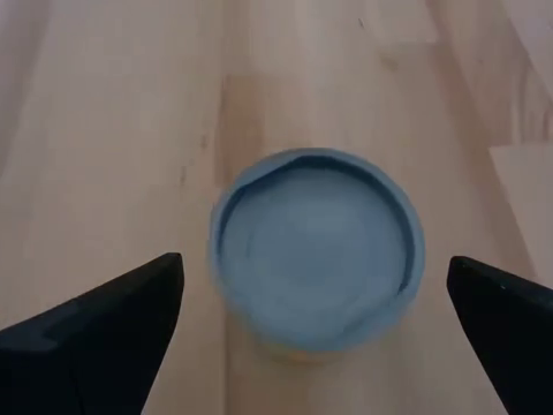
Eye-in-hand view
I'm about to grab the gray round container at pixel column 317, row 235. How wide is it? It measures about 6.3 cm.
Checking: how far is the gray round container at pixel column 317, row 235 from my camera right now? The depth is 12.1 cm.
